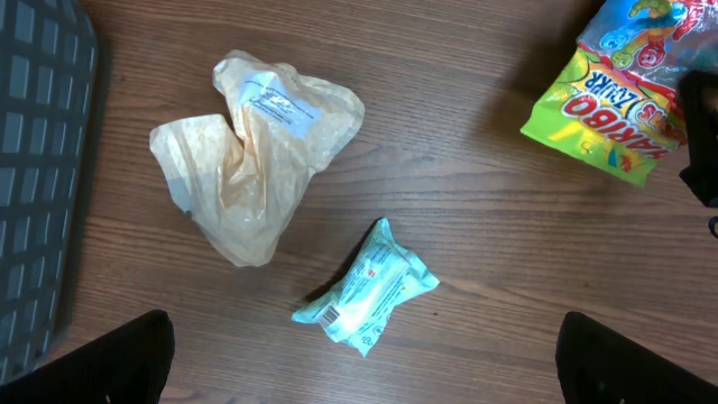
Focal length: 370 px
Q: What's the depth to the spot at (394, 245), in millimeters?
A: 360 millimeters
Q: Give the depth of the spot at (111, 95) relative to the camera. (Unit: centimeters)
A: 35.1 centimeters
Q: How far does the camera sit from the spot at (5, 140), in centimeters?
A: 24.0 centimeters
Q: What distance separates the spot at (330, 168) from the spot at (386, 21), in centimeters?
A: 15.7 centimeters
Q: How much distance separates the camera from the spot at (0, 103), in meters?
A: 0.231 meters
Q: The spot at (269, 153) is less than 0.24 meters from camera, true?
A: No
